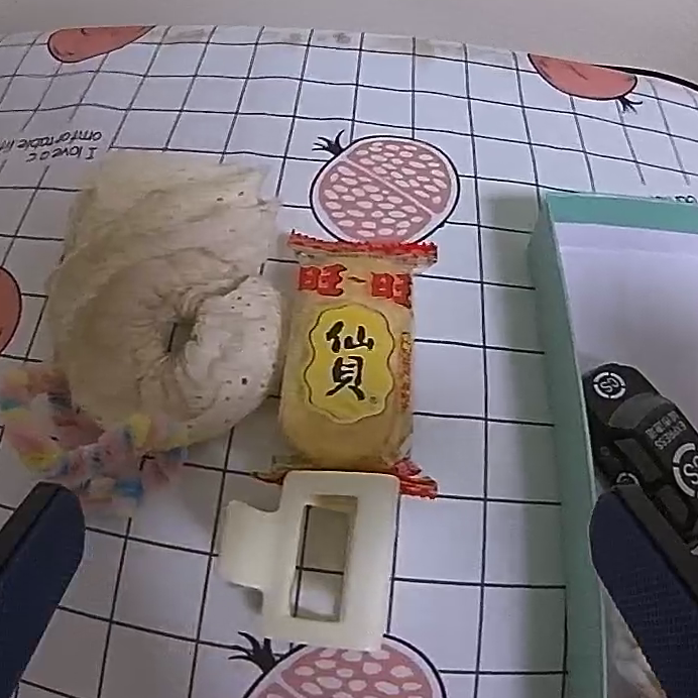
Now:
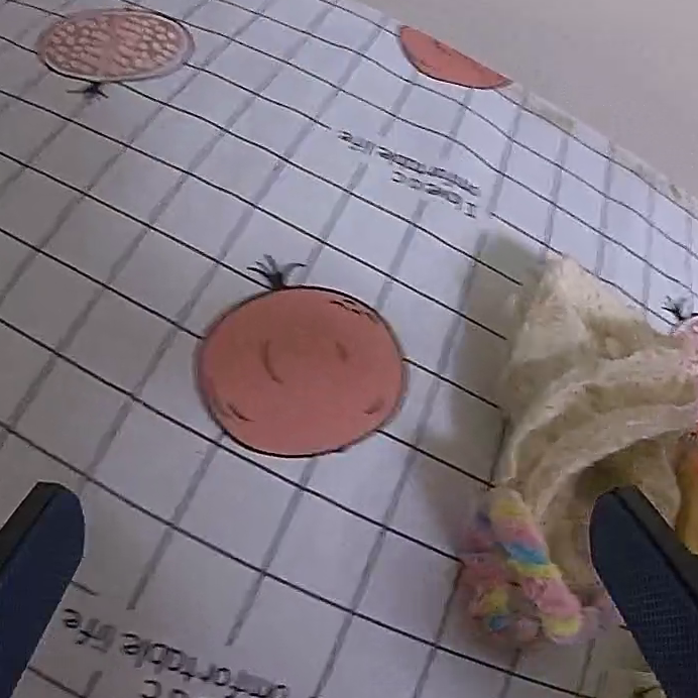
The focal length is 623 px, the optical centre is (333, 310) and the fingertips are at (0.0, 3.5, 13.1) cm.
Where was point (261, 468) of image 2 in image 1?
out of view
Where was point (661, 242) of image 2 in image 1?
[316, 91]
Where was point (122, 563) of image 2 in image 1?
out of view
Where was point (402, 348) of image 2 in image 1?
[20, 286]
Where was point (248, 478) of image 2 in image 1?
out of view
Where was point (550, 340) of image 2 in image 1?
[88, 229]
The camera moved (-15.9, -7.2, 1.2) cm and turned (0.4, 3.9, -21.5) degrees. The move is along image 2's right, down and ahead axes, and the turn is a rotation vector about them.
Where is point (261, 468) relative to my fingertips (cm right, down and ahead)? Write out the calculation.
Same point in image 1: out of view, so can't triangulate
Estimated depth ≈ 18.3 cm
Right of the camera ≈ -2.2 cm
Down from the camera ≈ 4.8 cm
From the fingertips = (right, down, depth) - fingertips = (-2.2, 4.8, 18.3) - (0.0, 3.5, 13.1) = (-2.2, 1.3, 5.2) cm
Between the fingers? no
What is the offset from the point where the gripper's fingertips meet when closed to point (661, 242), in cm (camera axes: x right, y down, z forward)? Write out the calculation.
Same point in image 1: (316, 91)
Lens distortion: too large to triangulate
Estimated depth ≈ 29.0 cm
Right of the camera ≈ 17.0 cm
Down from the camera ≈ -3.6 cm
From the fingertips = (right, down, depth) - fingertips = (17.0, -3.6, 29.0) - (0.0, 3.5, 13.1) = (17.0, -7.1, 15.9) cm
Between the fingers? no
